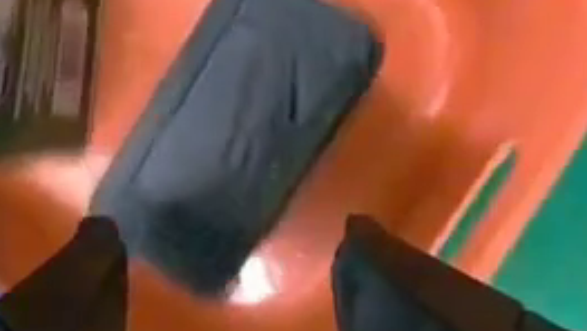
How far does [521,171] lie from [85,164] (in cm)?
12.8

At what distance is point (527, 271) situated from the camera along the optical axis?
0.686 feet

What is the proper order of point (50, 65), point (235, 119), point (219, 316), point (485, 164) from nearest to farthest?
point (235, 119) → point (485, 164) → point (50, 65) → point (219, 316)

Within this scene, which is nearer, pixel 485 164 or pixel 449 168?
pixel 485 164

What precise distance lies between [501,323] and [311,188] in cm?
13.4

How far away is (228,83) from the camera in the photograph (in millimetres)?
126

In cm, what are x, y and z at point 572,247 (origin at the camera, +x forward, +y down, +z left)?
(20.8, 2.1, -7.2)

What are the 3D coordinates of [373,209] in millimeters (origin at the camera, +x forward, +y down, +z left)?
(206, 12, -21)

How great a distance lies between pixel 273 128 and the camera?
12.6cm

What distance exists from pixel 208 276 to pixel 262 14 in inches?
1.83

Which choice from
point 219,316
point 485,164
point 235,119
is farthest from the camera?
point 219,316

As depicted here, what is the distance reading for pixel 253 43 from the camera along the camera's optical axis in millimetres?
126

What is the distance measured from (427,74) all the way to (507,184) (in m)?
0.072

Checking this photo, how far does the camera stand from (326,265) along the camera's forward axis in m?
0.207

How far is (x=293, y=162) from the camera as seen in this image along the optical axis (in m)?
0.126

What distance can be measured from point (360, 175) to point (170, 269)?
90 mm

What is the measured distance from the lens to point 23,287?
0.077 m

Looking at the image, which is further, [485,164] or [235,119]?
[485,164]

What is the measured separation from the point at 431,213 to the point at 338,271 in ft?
0.238

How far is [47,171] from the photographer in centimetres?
21.4

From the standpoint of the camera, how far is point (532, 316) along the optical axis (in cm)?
7.9

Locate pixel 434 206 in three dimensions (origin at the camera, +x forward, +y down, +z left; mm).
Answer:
(175, 9, -31)

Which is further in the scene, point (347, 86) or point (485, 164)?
point (485, 164)
